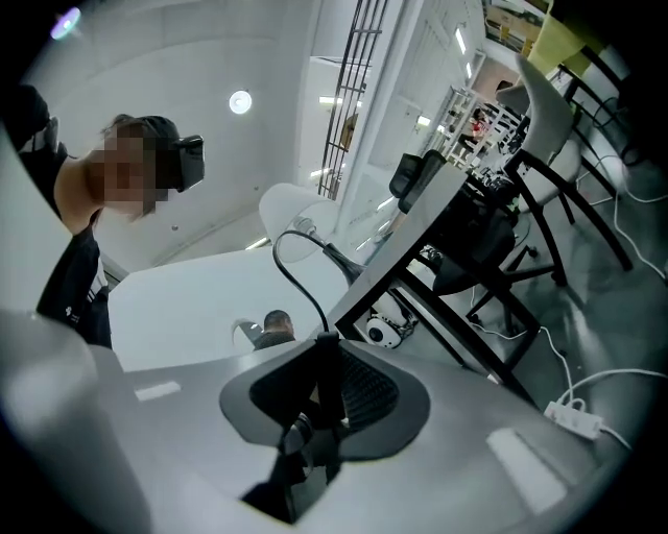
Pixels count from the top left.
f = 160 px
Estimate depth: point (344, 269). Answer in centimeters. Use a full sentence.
From where the picture was taken, point (344, 269) is about 37.9 cm away.
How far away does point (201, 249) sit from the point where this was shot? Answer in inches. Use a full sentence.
Point (201, 249) appears at a camera distance of 182.4 in.
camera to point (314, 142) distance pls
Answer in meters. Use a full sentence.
Looking through the camera, point (314, 142) is about 4.341 m away.
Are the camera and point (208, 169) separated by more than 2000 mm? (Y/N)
Y
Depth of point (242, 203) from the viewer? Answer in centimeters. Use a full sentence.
In camera coordinates, point (242, 203) has a depth of 470.1 cm.
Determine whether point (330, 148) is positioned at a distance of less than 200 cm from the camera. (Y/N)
N
